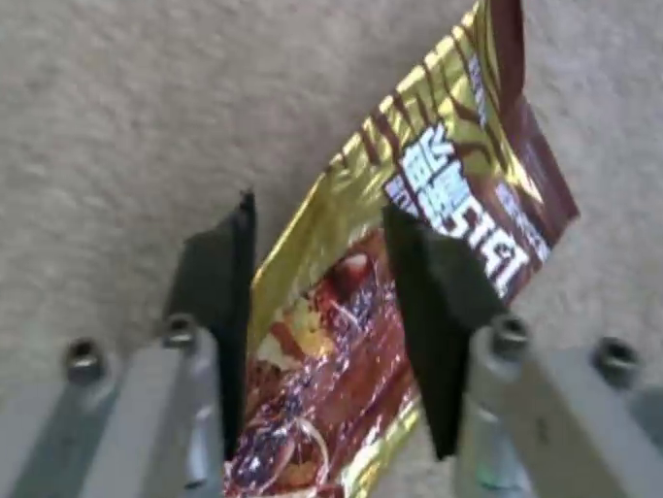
Query: Work out how far the surface at 582,108 is from the camera's viewpoint.
Result: 7.4 inches
Query: Work out how far the surface at 456,366 is from the camera's viewpoint.
Result: 3.6 inches
Query: Work out how far the surface at 209,296 is from the camera's viewpoint.
Result: 3.6 inches
Query: Work out how far the surface at 642,261 is from the camera's viewpoint.
Result: 7.8 inches
Query: Work out how far the surface at 614,22 is from the camera's viewpoint.
Result: 7.7 inches
Query: Work out how far the surface at 279,185 is from the camera's viewpoint.
Result: 5.5 inches
Query: Would the surface at 380,390 be more than 3 inches from the camera in this shot?
Result: yep
